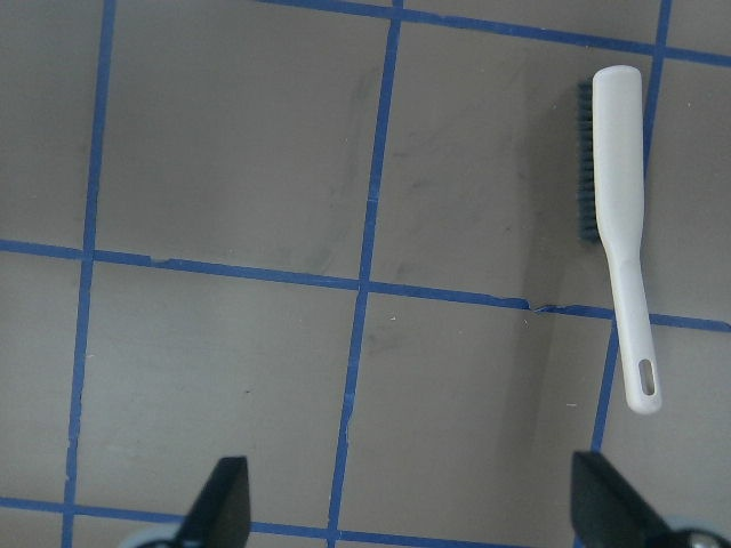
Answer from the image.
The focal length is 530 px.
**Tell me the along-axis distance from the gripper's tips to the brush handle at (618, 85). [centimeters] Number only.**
27.3

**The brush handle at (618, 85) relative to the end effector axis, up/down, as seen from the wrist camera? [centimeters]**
18.3 up

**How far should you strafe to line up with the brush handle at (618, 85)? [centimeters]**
18.5 right

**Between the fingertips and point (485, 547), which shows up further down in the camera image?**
point (485, 547)

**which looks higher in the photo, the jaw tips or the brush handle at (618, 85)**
the brush handle at (618, 85)

